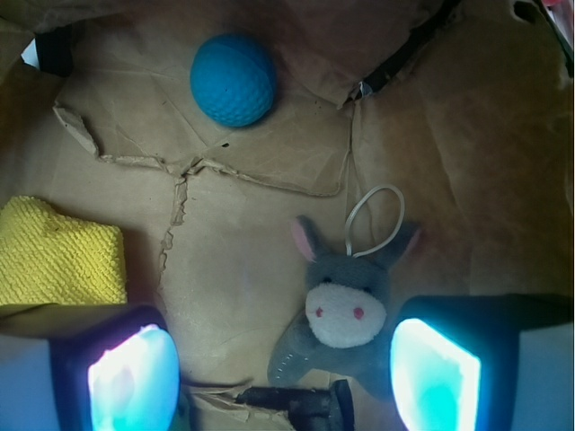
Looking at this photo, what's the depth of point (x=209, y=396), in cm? About 13.7 centimetres.
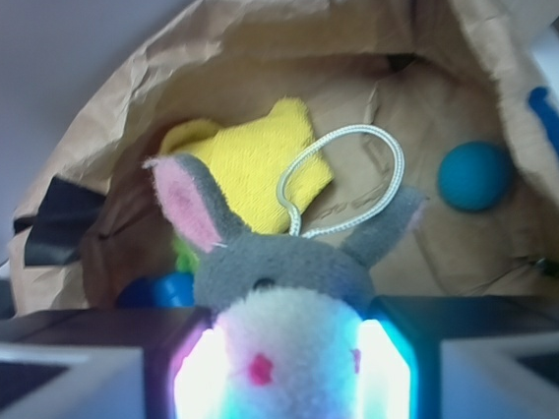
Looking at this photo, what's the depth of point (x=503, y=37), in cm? About 11.1 centimetres.
